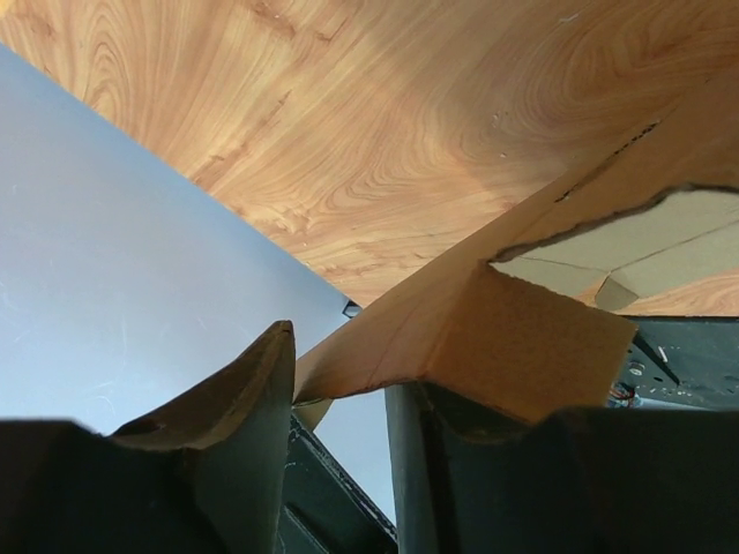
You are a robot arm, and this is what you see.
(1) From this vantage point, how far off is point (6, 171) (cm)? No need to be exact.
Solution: From the lens, point (6, 171) is about 49 cm away.
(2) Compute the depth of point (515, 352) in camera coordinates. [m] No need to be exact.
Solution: The distance between the lens and point (515, 352) is 0.11 m.
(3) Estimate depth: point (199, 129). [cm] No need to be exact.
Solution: In this image, the depth of point (199, 129) is roughly 41 cm.
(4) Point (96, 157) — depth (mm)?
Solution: The z-distance from the camera to point (96, 157) is 535 mm.
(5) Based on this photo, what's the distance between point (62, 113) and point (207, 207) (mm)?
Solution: From point (62, 113) to point (207, 207) it is 183 mm.
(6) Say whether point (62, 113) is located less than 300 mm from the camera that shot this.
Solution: no
